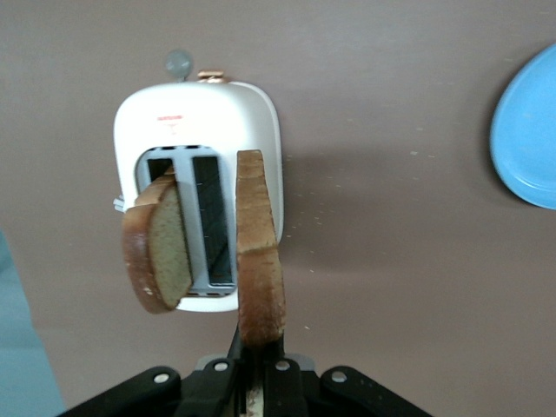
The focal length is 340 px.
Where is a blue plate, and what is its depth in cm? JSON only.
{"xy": [524, 123], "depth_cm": 39.3}
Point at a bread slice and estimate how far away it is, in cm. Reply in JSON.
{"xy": [155, 248], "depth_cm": 26.0}
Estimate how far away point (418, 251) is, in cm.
46.9
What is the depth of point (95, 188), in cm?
48.6
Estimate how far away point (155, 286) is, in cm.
25.9
